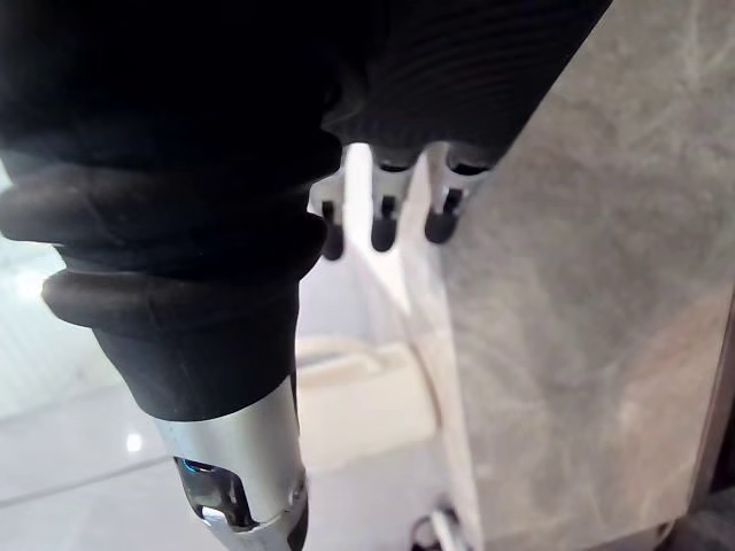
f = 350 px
<question>Can you tell if pixel [394, 123] is more than 5 inches away from the camera? Format: JSON</question>
<answer>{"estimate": false}</answer>
<question>What's the range from the camera to pixel [472, 101] (inches)? A rough figure will do. Format: JSON</question>
<answer>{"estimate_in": 3}</answer>
<question>Which one's nearer, pixel [647, 497] or pixel [644, 242]? Format: JSON</question>
<answer>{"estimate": "pixel [644, 242]"}</answer>
<question>Where along the depth axis is pixel [241, 501], counting from the camera (inches)? A rough figure will do. Format: JSON</question>
<answer>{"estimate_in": 3}</answer>
